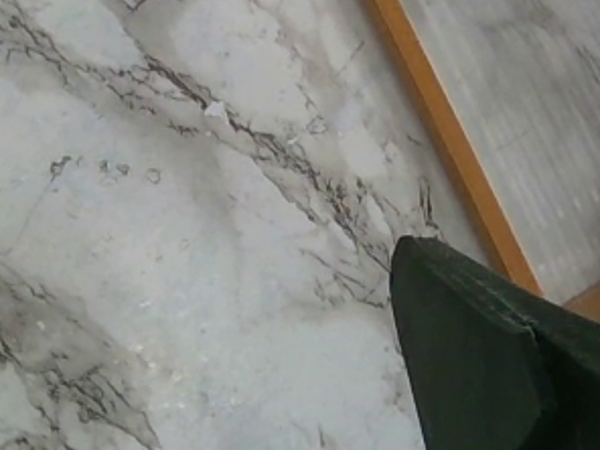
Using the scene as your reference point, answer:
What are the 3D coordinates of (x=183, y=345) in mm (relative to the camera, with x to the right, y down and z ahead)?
(-44, 45, 301)

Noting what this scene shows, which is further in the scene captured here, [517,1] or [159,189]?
[517,1]

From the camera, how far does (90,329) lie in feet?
0.943

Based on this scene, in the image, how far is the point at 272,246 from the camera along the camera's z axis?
0.317m

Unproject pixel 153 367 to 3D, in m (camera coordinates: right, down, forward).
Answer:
(-0.055, 0.052, 0.296)

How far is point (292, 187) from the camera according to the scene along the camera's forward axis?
323mm

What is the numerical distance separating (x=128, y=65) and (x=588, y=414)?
24.8 cm

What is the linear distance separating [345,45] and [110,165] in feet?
0.372

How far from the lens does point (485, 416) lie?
112mm

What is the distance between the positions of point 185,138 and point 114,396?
0.328ft

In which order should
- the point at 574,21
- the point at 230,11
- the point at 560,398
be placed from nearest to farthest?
the point at 560,398 < the point at 230,11 < the point at 574,21

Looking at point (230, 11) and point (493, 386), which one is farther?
point (230, 11)

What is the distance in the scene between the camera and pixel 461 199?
1.125ft

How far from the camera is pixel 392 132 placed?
13.49 inches

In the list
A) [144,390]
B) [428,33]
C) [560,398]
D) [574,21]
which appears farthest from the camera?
[574,21]

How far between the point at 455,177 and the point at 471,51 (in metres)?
0.066

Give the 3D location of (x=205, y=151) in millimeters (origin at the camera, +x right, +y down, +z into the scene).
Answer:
(-37, -29, 310)

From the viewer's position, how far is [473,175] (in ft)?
1.062

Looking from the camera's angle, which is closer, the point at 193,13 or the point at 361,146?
the point at 193,13

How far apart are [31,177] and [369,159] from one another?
138 millimetres

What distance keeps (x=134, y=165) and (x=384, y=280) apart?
11.2 centimetres

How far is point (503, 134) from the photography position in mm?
365

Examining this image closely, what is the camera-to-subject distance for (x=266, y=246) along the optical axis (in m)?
0.317
